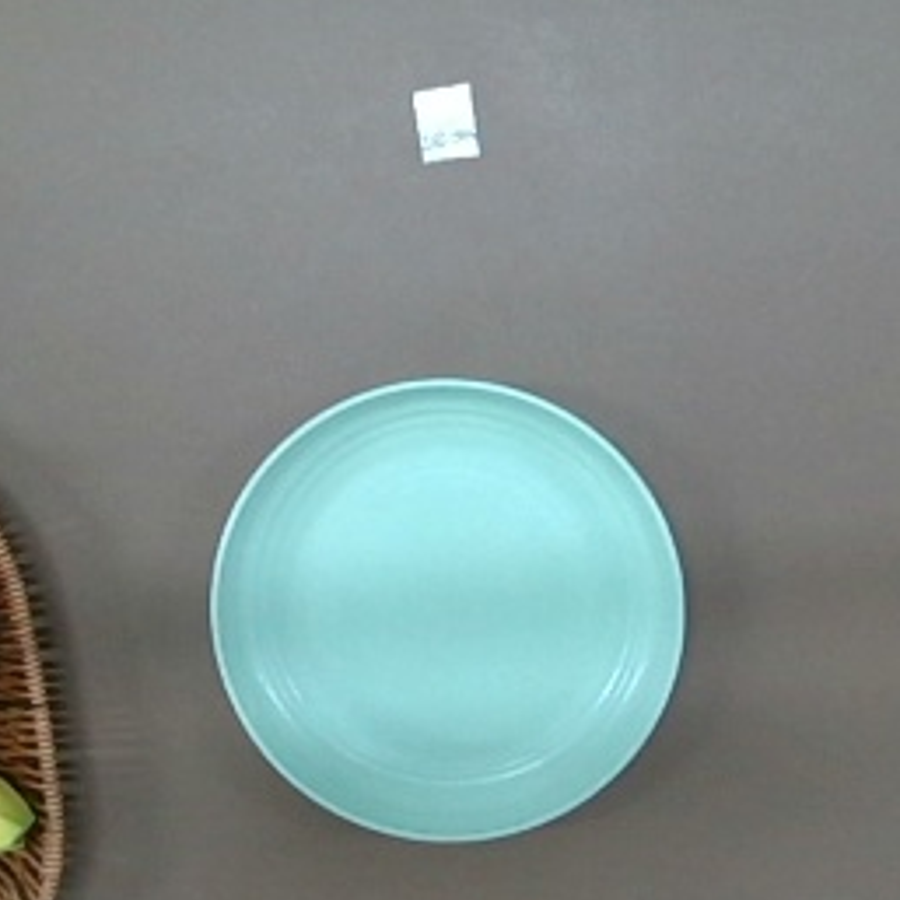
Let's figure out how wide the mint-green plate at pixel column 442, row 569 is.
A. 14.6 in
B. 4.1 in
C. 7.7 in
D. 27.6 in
C
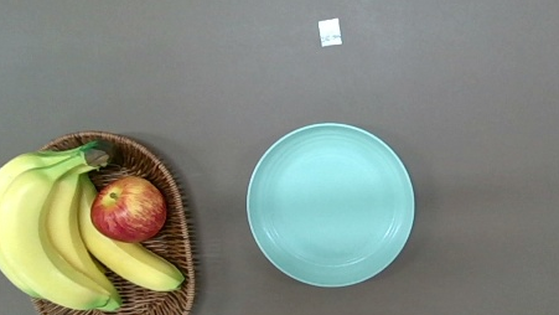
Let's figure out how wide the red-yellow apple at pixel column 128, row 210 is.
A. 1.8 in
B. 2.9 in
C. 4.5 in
B
